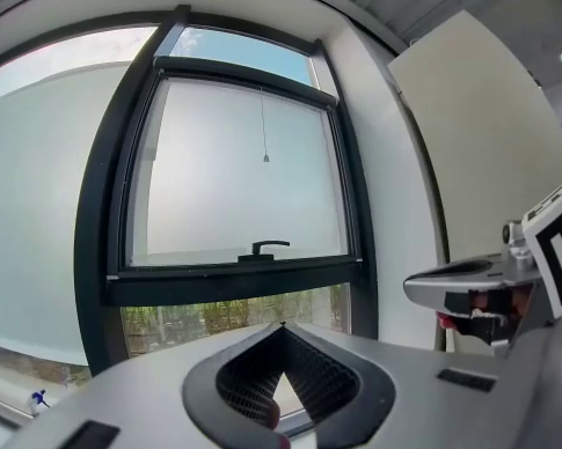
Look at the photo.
[INFO] the spot at pixel 392,110 depth value (millimetres): 561
[INFO] the handle at 257,249 depth value (millimetres): 547
[INFO] the spot at pixel 372,210 depth value (millimetres): 678
[INFO] the spot at pixel 410,254 depth value (millimetres): 509
